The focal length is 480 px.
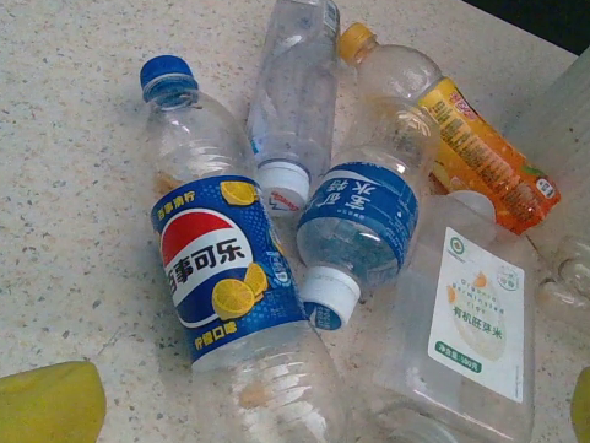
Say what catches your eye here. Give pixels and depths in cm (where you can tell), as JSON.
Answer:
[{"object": "Pepsi bottle", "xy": [225, 270], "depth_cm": 20.8}, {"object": "blue-labelled water bottle", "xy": [361, 220]}]

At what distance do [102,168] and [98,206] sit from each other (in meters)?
0.025

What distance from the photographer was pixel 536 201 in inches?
12.86

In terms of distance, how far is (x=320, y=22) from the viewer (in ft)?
1.098

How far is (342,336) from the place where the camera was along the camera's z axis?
279 mm

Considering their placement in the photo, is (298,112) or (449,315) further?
(298,112)

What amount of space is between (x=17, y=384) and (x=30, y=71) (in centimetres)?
25.8

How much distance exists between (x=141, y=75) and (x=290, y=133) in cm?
9.1

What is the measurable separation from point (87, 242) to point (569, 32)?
64.6cm

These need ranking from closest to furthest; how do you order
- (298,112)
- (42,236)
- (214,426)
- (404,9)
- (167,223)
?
1. (214,426)
2. (167,223)
3. (42,236)
4. (298,112)
5. (404,9)

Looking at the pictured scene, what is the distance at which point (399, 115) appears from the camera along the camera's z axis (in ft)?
1.011

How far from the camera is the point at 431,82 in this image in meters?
0.349

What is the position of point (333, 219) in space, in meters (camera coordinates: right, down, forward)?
(0.020, -0.001, 0.251)

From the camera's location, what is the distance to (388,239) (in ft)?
0.819

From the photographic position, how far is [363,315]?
292 millimetres

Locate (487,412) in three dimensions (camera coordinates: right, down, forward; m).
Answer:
(0.095, 0.094, 0.229)

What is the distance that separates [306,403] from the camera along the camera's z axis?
0.645 feet
